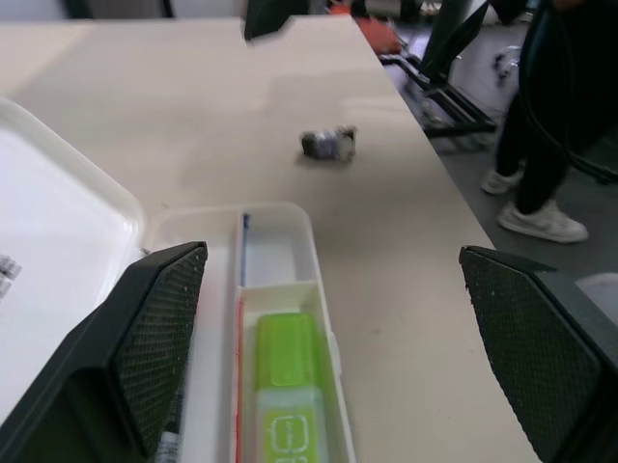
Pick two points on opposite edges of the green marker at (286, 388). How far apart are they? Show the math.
Physical size: about 2.5 cm
Endpoints: (256, 388), (321, 388)
Size in the image = 321 - 256 = 65 px
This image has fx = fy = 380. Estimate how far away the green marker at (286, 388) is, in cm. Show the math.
Depth = focal length * physical size / size in the image = 380 * 2.5 / 65 = 14.6 cm
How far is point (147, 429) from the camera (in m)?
0.066
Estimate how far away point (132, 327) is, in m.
0.062
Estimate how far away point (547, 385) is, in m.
0.067
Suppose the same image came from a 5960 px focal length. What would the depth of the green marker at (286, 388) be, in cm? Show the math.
Depth = focal length * physical size / size in the image = 5960 * 2.5 / 65 = 229.2 cm
